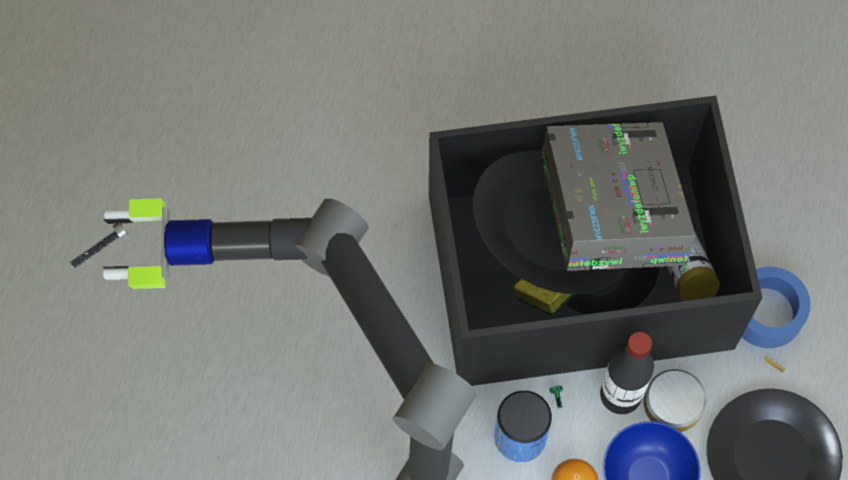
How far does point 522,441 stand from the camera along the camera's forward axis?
2352 millimetres

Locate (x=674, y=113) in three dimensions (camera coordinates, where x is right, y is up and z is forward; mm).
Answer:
(347, 175, 2431)

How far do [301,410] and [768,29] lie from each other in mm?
932

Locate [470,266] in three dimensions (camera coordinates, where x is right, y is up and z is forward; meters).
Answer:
(0.068, -0.039, 2.557)

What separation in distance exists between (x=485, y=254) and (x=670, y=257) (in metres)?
0.35

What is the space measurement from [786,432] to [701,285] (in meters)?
0.25

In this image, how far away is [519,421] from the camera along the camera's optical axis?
236.0cm

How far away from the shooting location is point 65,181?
260.8cm

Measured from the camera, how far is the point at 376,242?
2573 millimetres

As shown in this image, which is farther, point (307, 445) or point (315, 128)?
point (315, 128)

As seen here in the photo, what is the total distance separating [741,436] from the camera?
8.080ft

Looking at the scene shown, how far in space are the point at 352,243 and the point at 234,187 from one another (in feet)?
1.75

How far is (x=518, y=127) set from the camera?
2.40 metres

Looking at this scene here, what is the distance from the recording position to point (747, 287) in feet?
7.69

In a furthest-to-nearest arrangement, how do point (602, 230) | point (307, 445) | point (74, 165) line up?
point (74, 165)
point (307, 445)
point (602, 230)

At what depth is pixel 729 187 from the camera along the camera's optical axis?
7.777 ft

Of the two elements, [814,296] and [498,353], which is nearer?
[498,353]
